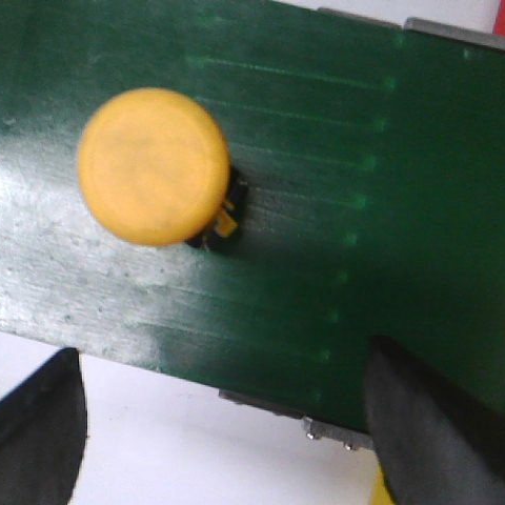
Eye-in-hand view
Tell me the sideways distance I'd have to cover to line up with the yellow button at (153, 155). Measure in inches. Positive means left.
0.8
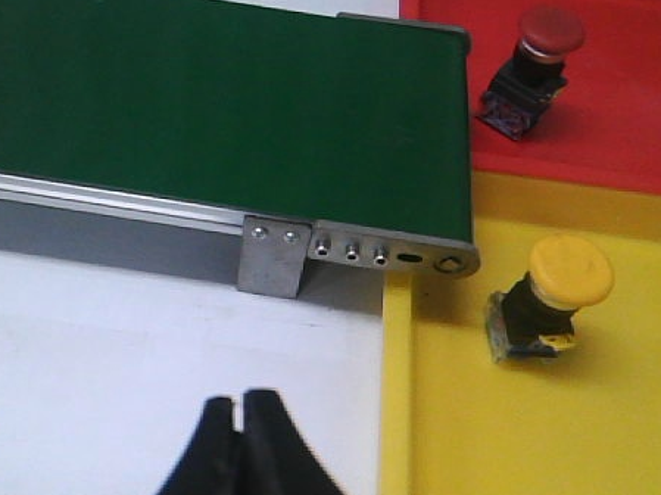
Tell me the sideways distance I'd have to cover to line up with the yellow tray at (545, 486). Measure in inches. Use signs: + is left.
-5.7
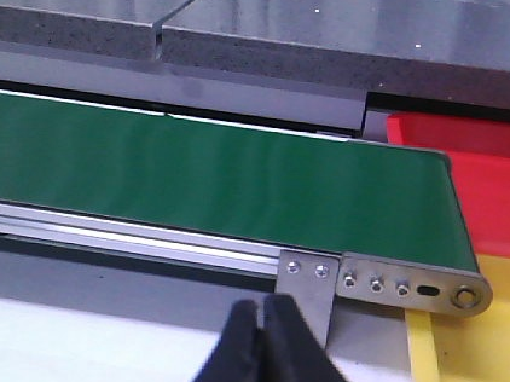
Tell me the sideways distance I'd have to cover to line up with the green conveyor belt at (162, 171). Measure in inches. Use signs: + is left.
2.6
